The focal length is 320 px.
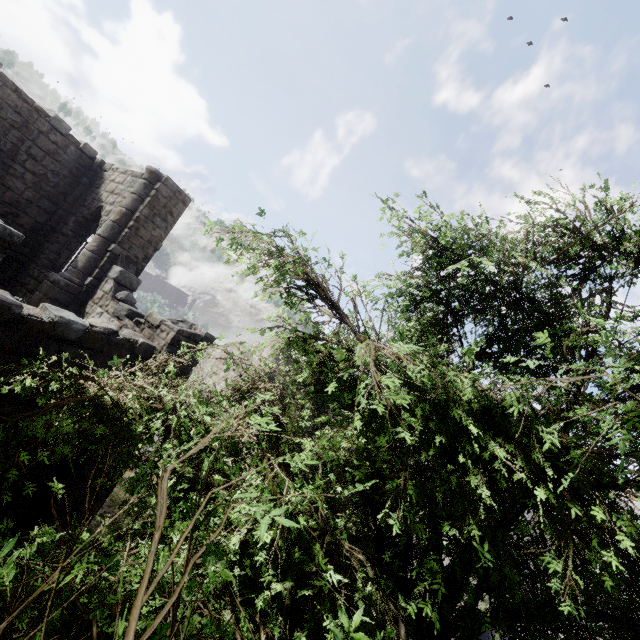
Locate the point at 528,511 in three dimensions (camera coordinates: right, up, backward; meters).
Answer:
(1.81, -1.66, -2.77)

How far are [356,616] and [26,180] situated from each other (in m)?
17.0

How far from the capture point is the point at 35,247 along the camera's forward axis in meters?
12.8

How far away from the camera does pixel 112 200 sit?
12.4 meters

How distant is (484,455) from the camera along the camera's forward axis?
233 centimetres

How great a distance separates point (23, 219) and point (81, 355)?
9.60 m

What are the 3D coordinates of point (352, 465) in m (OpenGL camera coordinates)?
(0.52, -2.33, -5.12)

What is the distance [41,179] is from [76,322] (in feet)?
32.5

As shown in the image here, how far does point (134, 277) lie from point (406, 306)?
10.4m

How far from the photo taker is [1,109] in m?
10.9

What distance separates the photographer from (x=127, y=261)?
1124 cm

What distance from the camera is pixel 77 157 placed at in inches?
515

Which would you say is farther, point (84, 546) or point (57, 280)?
point (57, 280)

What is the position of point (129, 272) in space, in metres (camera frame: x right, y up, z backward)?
(-6.67, 1.66, -11.21)

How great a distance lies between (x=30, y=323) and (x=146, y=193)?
22.8ft

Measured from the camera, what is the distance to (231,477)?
4.05 meters

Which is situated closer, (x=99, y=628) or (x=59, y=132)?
(x=99, y=628)

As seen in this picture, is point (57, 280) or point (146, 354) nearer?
point (146, 354)

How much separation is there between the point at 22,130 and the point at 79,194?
98.4 inches

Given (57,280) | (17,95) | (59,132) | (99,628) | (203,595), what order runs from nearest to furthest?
(99,628) < (203,595) < (57,280) < (17,95) < (59,132)

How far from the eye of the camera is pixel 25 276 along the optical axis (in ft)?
40.4

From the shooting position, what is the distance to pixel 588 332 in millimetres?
3682

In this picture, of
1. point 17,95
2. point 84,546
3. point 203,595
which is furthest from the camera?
point 17,95
